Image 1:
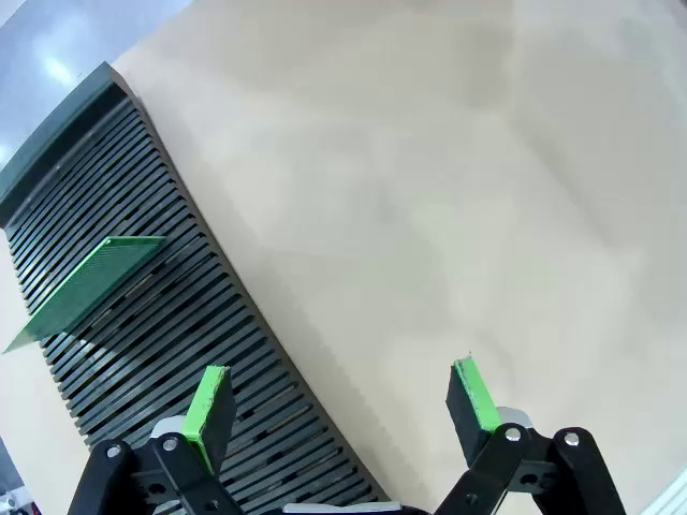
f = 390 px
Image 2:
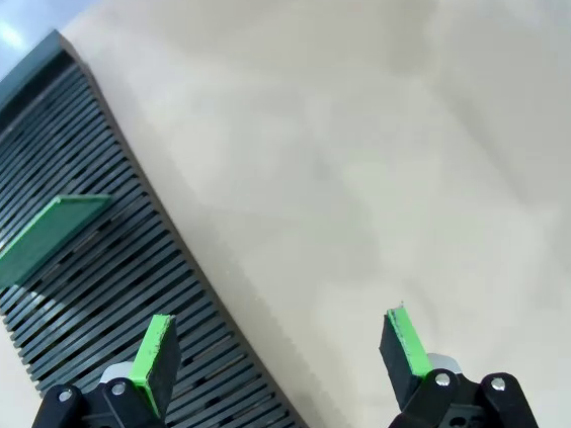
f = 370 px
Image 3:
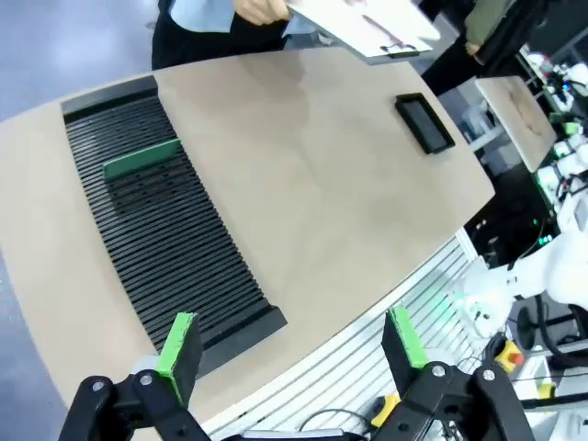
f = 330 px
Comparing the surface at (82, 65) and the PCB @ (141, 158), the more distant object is the surface at (82, 65).
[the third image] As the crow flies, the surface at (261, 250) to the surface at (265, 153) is 18.9 cm.
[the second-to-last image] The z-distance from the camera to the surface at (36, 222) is 17.6 cm.
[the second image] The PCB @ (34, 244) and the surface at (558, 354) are 39.7 cm apart.
